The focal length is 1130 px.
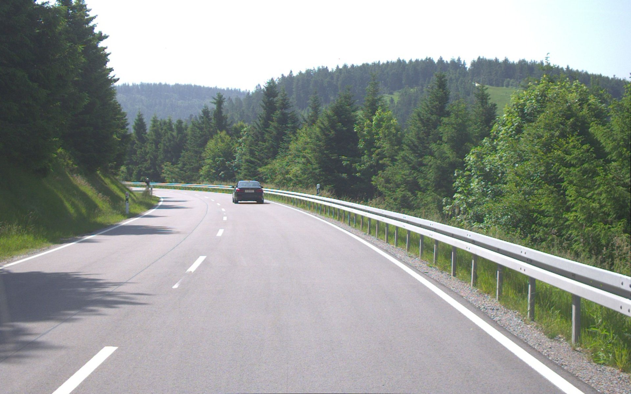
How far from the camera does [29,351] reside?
10.1m

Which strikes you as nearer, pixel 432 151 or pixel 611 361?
pixel 611 361

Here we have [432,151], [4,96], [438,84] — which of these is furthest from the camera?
[438,84]

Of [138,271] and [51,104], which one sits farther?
[51,104]

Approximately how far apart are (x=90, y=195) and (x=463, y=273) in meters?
35.5

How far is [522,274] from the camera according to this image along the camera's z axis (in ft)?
48.4

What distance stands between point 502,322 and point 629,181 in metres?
15.5

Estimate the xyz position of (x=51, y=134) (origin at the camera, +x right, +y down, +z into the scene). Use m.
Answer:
(-8.88, -1.97, 38.09)

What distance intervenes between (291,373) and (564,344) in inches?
136

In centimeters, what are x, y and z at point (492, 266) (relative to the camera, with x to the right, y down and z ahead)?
(259, 105, 1629)

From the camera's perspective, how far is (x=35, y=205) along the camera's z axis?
121 ft

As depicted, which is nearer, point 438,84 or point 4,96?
point 4,96

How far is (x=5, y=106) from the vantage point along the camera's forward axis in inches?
1471

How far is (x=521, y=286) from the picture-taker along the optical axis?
14356mm

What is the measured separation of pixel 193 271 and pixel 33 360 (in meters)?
9.12

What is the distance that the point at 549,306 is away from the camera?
13.1 metres

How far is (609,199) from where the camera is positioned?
2579cm

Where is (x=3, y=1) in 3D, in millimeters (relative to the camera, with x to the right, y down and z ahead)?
(-10308, -6324, 37446)

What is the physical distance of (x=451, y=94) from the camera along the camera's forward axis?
66.4 meters

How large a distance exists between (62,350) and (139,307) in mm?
3402

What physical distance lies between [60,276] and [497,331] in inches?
352

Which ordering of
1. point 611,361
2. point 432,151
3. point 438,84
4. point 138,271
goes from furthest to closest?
1. point 438,84
2. point 432,151
3. point 138,271
4. point 611,361

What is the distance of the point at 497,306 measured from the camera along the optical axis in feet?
46.9
